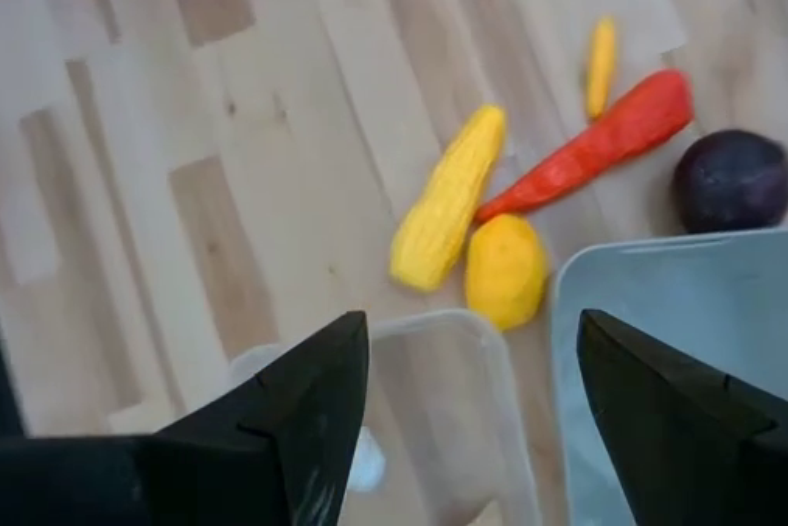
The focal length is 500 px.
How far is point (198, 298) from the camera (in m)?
0.33
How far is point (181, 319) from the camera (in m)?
0.33
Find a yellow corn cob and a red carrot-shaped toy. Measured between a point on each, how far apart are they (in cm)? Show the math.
Yellow corn cob: at (429, 237), depth ≈ 28.7 cm
Red carrot-shaped toy: at (650, 114), depth ≈ 28.6 cm
Offset across the image ≈ 14.5 cm
Depth offset = 28.7 - 28.6 = 0.1 cm
Distance = √(offset across the image² + depth offset²) = √(14.5² + 0.1²) = 14.5 cm
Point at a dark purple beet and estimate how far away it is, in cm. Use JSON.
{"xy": [734, 175], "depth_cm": 26.3}
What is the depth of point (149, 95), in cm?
34.0
